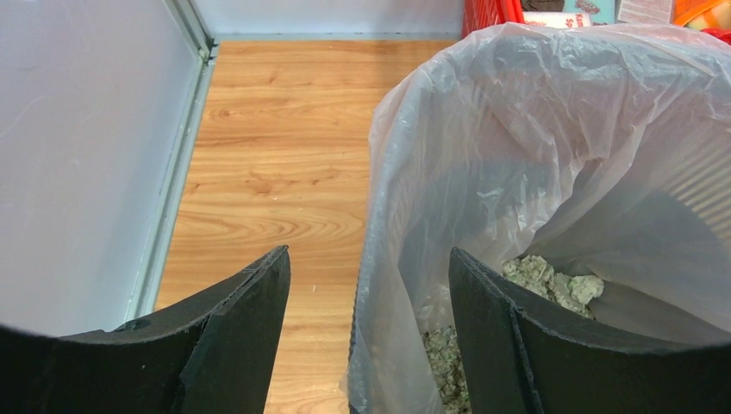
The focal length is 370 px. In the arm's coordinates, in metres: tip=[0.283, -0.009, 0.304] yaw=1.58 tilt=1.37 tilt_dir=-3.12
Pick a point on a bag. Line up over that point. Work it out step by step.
Bag: pixel (552, 133)
Where the gripper would land: (368, 255)
Offset right in the image: about 0.109 m
Offset up in the image: about 0.092 m
Image right, in the arm's axes = (cos(yaw), sin(yaw)) = (cos(1.58), sin(1.58)) = (-0.009, 1.000)
Image up, in the arm's axes = (-sin(yaw), cos(yaw)) = (-1.000, -0.009)
Move = offset right * image right + offset up * image up = 0.109 * (-0.009, 1.000) + 0.092 * (-1.000, -0.009) = (-0.093, 0.108) m
Target = tip + move = (0.283, -0.009) + (-0.093, 0.108) = (0.190, 0.099) m
Distance to move = sqrt((-0.093)^2 + 0.108^2) = 0.143 m
Lined up before moving (within 0.02 m)? 0.143 >= 0.02, so no
